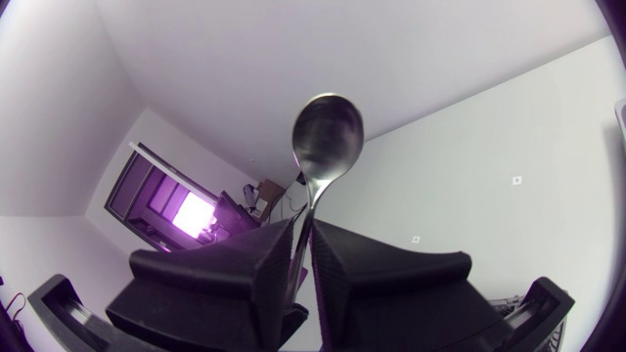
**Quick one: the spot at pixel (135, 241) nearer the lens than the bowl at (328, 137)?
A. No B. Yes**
A.

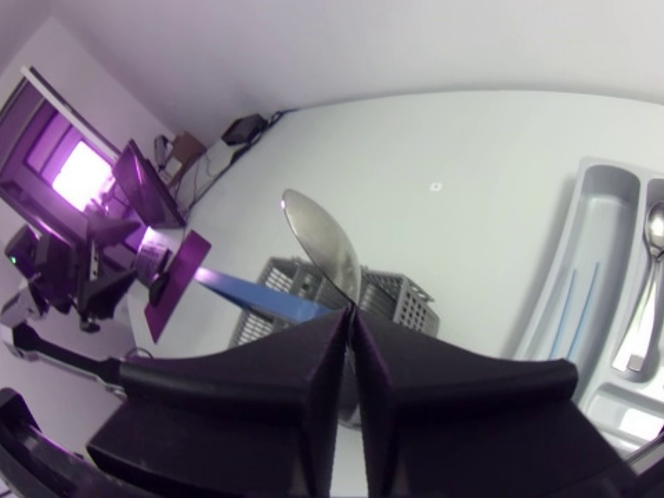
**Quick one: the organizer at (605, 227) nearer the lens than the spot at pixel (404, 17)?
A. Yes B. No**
A.

